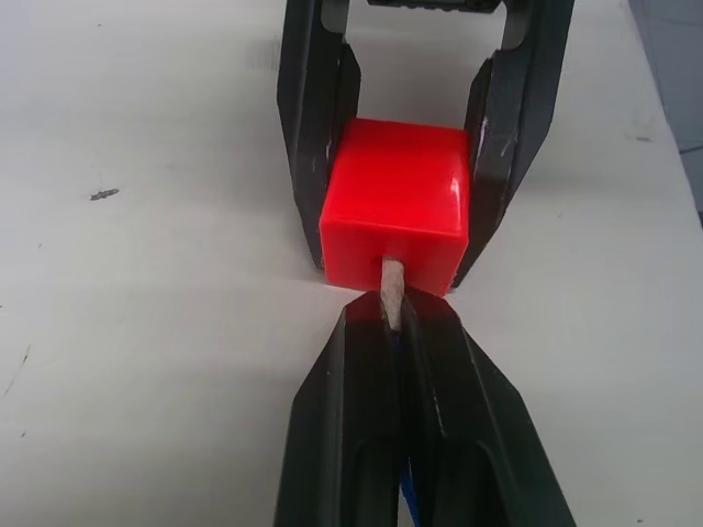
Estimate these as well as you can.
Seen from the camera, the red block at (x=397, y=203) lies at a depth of 3.5 inches.
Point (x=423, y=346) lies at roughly 2.8 inches from the camera.
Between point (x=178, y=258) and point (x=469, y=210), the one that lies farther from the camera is point (x=178, y=258).
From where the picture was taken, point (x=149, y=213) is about 4.8 inches away.
